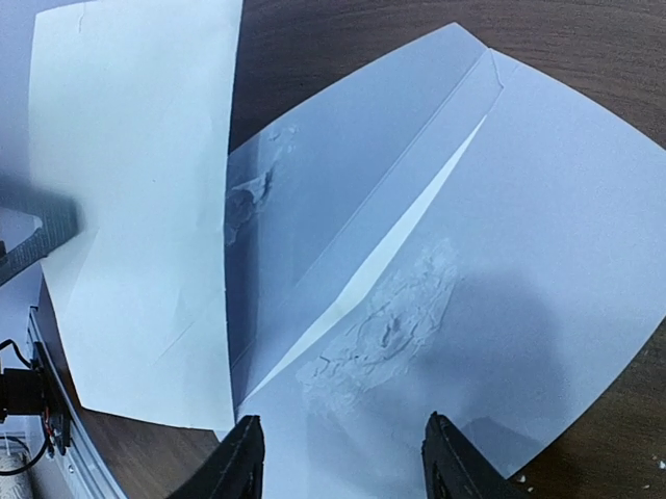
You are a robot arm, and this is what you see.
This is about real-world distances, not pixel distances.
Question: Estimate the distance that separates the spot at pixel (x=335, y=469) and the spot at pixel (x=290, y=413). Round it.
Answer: My estimate is 3 centimeters.

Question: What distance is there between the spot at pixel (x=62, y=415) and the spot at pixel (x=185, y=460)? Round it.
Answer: I'd say 26 centimeters.

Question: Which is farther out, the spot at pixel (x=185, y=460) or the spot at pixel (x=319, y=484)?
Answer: I'd go with the spot at pixel (x=185, y=460).

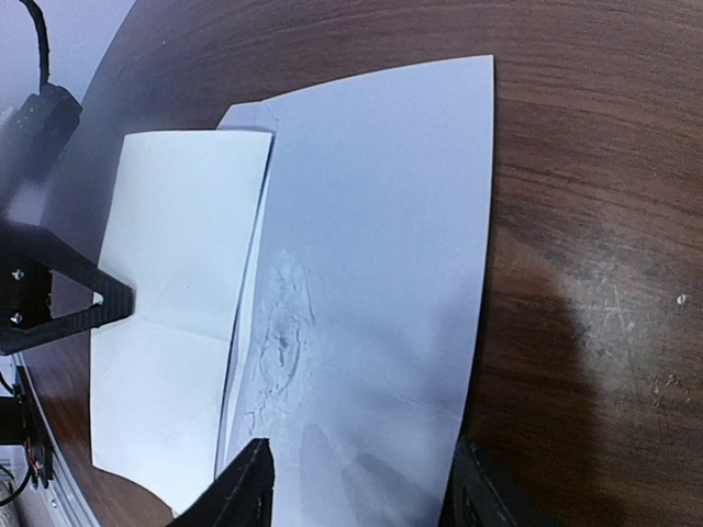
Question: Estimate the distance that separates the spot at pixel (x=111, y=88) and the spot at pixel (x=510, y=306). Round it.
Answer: My estimate is 45 centimeters.

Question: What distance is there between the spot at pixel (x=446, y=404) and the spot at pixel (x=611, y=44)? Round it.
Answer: I'd say 13 centimeters.

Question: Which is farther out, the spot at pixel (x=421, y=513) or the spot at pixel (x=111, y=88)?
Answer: I'd go with the spot at pixel (x=111, y=88).

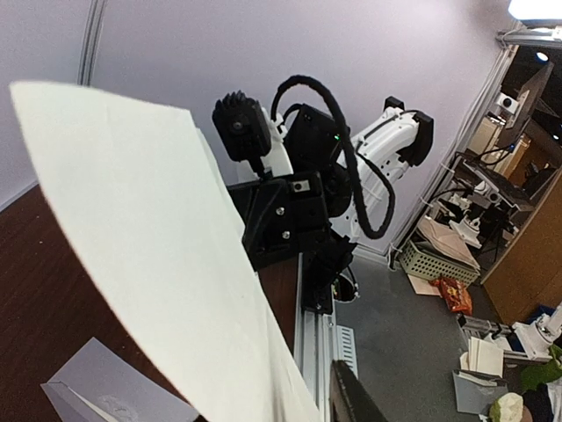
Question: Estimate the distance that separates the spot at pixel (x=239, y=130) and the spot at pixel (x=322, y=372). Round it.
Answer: My estimate is 43 centimeters.

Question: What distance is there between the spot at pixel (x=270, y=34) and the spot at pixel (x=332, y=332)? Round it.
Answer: I'd say 66 centimeters.

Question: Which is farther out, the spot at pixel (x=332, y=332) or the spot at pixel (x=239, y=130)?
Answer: I'd go with the spot at pixel (x=332, y=332).

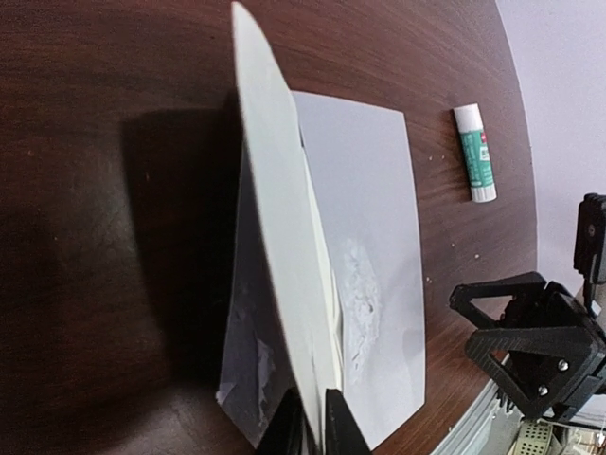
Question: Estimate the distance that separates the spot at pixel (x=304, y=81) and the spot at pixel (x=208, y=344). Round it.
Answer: My estimate is 13 centimeters.

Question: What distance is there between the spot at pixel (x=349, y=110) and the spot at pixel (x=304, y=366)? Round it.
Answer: I'd say 14 centimeters.

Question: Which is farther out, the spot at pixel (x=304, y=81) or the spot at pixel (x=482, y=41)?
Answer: I'd go with the spot at pixel (x=482, y=41).

